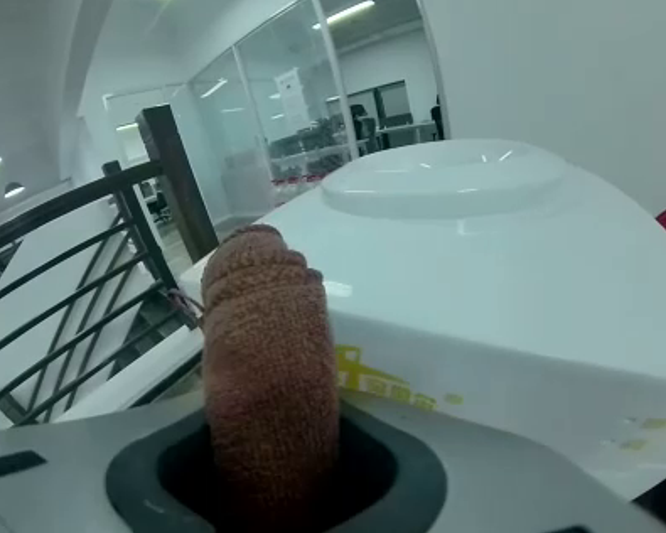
Prompt: depth from camera for the spot at (358, 117)
Use meters. Answer in a sentence.
Response: The spot at (358, 117) lies at roughly 3.01 m from the camera.

Prompt: please estimate depth for the spot at (144, 166)
Use meters. Answer in a sentence.
Response: In camera coordinates, the spot at (144, 166) has a depth of 0.94 m.

Prompt: The spot at (223, 127) and the spot at (238, 75): distance (meters)? Answer in a sentence.
Response: The actual distance between the spot at (223, 127) and the spot at (238, 75) is close to 0.80 m.

Prompt: Estimate the camera's range to the spot at (248, 63). Use meters. Answer in a sentence.
Response: The range from the camera to the spot at (248, 63) is 2.41 m.

Prompt: How much larger is the depth of the spot at (223, 127) than that of the spot at (76, 85) (meters)? Answer in a sentence.
Response: From the viewpoint, the spot at (223, 127) is farther than the spot at (76, 85) by approximately 1.85 m.

Prompt: Is the camera closer to the spot at (412, 48) than to the spot at (238, 75)? True or false?
Response: false

Prompt: What's the as-the-crow-flies distance from the spot at (358, 117) to the spot at (76, 85) (meters)? Answer in a sentence.
Response: The actual distance between the spot at (358, 117) and the spot at (76, 85) is close to 3.13 m.

Prompt: So how far is the spot at (248, 63) from the spot at (412, 48) (meters)? Answer in a sentence.
Response: The Euclidean distance from the spot at (248, 63) to the spot at (412, 48) measures 3.57 m.

